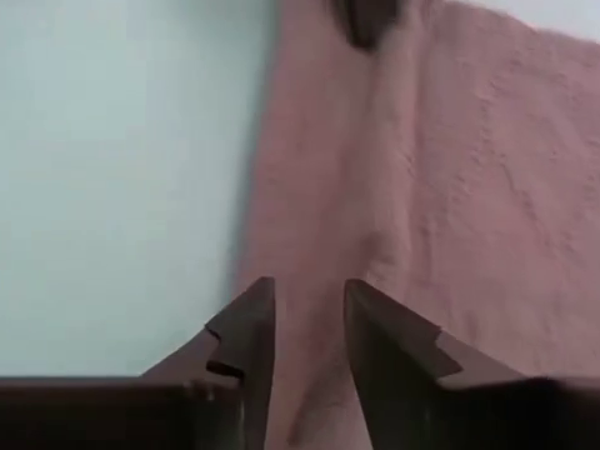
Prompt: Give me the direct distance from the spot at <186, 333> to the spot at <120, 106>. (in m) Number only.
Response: 0.110

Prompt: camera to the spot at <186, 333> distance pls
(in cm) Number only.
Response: 16.2

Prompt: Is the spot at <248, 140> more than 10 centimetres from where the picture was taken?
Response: Yes

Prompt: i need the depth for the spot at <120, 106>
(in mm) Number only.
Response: 186

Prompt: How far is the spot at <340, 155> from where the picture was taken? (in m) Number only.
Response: 0.200

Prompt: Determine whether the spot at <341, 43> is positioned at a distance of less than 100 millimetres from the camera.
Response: No

